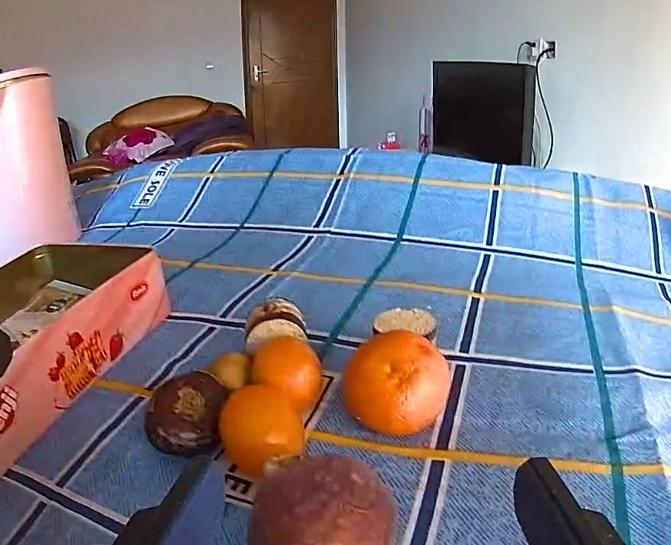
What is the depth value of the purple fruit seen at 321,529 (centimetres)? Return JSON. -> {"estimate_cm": 11.2}
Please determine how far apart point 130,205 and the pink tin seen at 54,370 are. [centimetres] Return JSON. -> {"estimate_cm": 35.8}
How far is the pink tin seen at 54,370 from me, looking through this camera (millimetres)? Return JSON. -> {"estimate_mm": 219}
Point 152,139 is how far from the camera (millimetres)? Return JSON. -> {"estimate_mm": 3377}
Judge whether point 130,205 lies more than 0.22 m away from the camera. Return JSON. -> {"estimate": true}
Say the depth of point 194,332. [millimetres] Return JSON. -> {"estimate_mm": 293}
